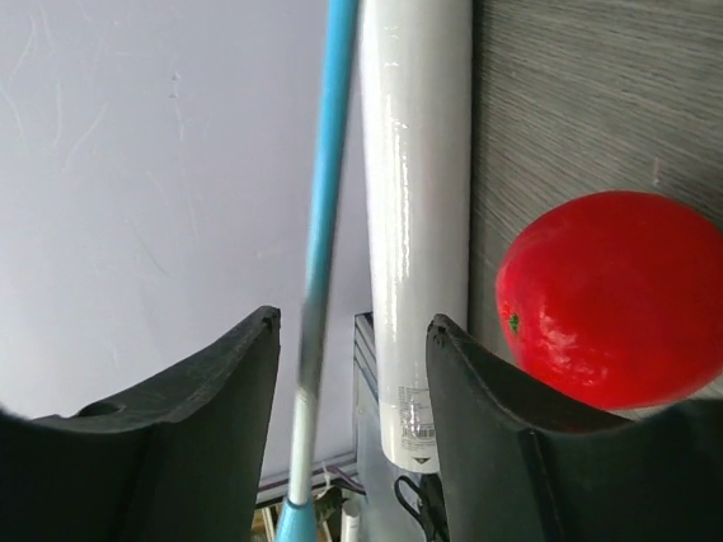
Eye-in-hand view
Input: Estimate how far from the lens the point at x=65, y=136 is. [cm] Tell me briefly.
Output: It's roughly 39.9 centimeters from the lens.
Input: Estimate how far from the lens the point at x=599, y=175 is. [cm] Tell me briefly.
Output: It's roughly 21.2 centimeters from the lens.
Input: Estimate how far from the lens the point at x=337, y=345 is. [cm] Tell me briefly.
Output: It's roughly 64.4 centimeters from the lens.
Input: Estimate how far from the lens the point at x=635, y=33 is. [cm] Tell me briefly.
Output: It's roughly 18.2 centimeters from the lens.
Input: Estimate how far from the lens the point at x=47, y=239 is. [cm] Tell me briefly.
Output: It's roughly 44.2 centimeters from the lens.
